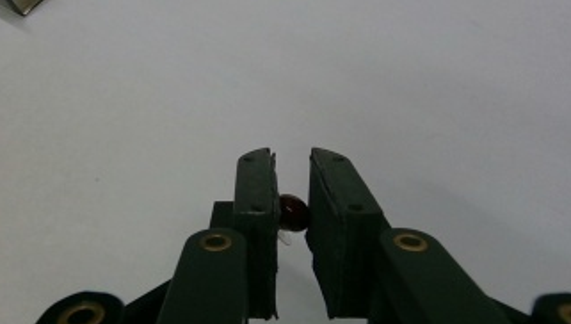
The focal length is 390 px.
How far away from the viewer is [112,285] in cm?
13.9

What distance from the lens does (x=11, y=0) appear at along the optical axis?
199 mm

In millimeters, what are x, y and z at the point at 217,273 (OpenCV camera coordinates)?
(-11, 17, 60)

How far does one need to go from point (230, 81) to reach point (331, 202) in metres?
0.122

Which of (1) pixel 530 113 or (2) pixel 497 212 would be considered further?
(1) pixel 530 113

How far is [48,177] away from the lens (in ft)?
0.527

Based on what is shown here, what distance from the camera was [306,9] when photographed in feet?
0.686

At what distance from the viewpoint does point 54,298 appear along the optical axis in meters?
0.137

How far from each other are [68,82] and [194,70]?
65 millimetres

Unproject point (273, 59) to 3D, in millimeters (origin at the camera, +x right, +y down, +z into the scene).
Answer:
(-7, -51, 192)

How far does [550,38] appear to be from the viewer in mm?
197

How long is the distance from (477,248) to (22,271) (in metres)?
0.171

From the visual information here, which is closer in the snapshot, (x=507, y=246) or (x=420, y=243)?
(x=420, y=243)

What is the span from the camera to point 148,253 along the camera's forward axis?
0.145 m

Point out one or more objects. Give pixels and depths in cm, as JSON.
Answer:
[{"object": "small dark red bead", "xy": [290, 210], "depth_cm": 9.4}]

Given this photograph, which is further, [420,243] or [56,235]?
[56,235]

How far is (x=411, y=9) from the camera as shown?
20.8 centimetres

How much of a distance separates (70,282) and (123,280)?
21 millimetres
